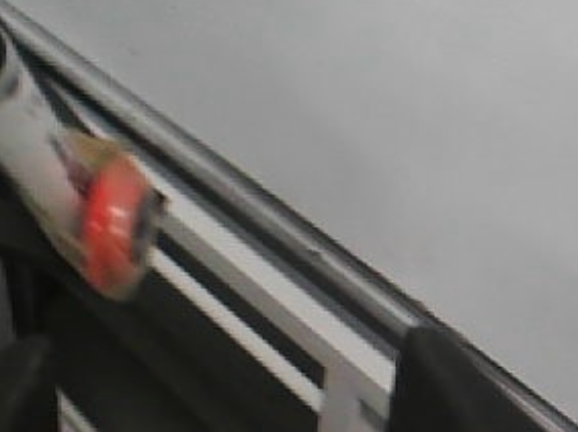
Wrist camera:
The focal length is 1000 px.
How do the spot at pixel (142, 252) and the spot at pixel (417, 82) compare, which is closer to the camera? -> The spot at pixel (142, 252).
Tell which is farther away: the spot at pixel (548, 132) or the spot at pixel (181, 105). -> The spot at pixel (181, 105).
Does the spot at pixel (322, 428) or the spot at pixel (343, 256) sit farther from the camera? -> The spot at pixel (322, 428).
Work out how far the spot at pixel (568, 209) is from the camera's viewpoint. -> 318 millimeters.
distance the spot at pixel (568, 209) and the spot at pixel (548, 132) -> 27 millimeters.
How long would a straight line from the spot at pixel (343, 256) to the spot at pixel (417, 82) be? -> 104 millimeters.
